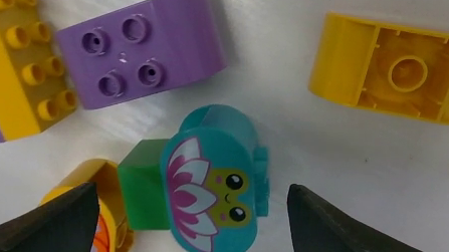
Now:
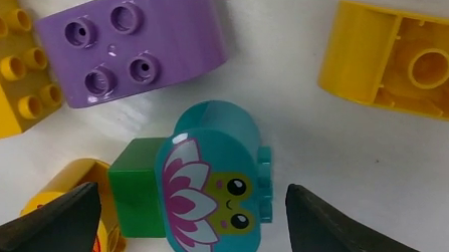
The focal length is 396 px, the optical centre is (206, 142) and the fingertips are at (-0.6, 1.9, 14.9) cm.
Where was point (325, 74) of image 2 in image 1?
[315, 80]
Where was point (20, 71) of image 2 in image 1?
[40, 77]
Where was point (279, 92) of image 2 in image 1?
[274, 97]
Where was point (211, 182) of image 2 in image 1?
[211, 177]
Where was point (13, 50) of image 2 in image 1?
[34, 59]
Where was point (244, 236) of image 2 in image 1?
[241, 228]
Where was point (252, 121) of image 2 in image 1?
[249, 123]
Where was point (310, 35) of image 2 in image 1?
[301, 44]
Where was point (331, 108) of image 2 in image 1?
[320, 111]
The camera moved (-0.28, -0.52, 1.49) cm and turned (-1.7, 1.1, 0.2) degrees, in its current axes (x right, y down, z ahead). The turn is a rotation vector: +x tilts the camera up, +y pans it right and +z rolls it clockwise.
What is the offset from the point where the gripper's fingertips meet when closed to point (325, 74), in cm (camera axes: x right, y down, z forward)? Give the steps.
In image 1: (315, 80)
Lens distortion: small
Corrected for the turn = (315, 80) rotated by (1.7, -1.1, -0.2) degrees = (307, 68)
Disparity in x = 307 − 325 = -18 px
Pixels from centre = 307 − 206 = 101 px
Depth = (focal length × move right − pixels from centre × move ahead) ÷ disparity = (396 × (-0.28) − 101 × 1.49) ÷ (-18) = (-110.88 − 150.49) ÷ (-18) = -261.37 ÷ (-18) = 14.5 cm
Right of the camera = (x − centre x) × depth ÷ focal length = (325 − 206) × 14.5 ÷ 396 = 4.4 cm
Down from the camera = (y − centre y) × depth ÷ focal length = (74 − 142) × 14.5 ÷ 396 = -2.5 cm
From the fingertips = (right, down, depth) − fingertips = (4.4, -2.5, 14.5) − (-0.6, 1.9, 14.9) = (5.0, -4.4, -0.4) cm
If I closed now, would that point be between the fingertips? no
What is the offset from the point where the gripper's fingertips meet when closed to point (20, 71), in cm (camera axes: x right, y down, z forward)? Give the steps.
In image 1: (40, 77)
Lens distortion: small
Corrected for the turn = (40, 77) rotated by (1.7, -1.1, -0.2) degrees = (30, 65)
Disparity in x = 30 − 20 = 10 px
Pixels from centre = 30 − 206 = -176 px
Depth = (focal length × move right − pixels from centre × move ahead) ÷ disparity = (396 × (-0.28) − (-176) × 1.49) ÷ 10 = (-110.88 − (-262.24)) ÷ 10 = 151.36 ÷ 10 = 15.1 cm
Right of the camera = (x − centre x) × depth ÷ focal length = (20 − 206) × 15.1 ÷ 396 = -7.1 cm
Down from the camera = (y − centre y) × depth ÷ focal length = (71 − 142) × 15.1 ÷ 396 = -2.7 cm
From the fingertips = (right, down, depth) − fingertips = (-7.1, -2.7, 15.1) − (-0.6, 1.9, 14.9) = (-6.5, -4.6, 0.2) cm
If I closed now, would that point be between the fingertips? no
